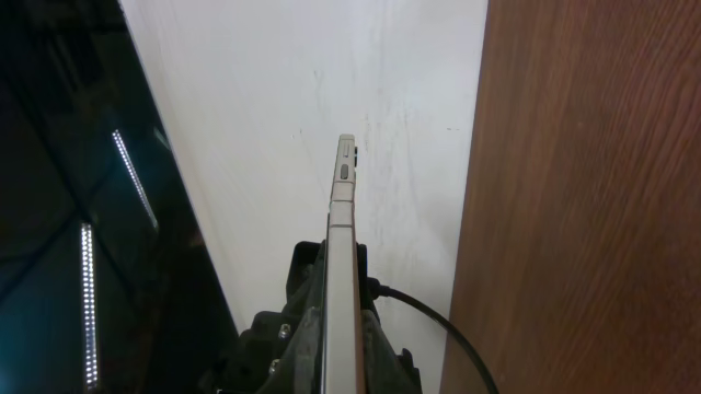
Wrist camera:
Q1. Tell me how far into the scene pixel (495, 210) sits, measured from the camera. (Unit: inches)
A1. The camera is 18.1 in from pixel (495, 210).

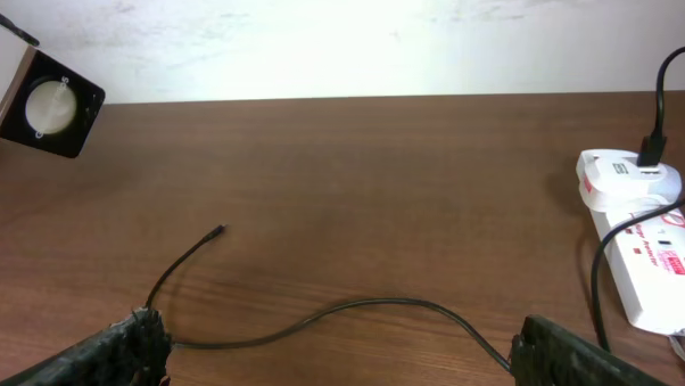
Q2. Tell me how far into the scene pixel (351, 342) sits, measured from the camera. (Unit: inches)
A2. The camera is 11.7 in from pixel (351, 342).

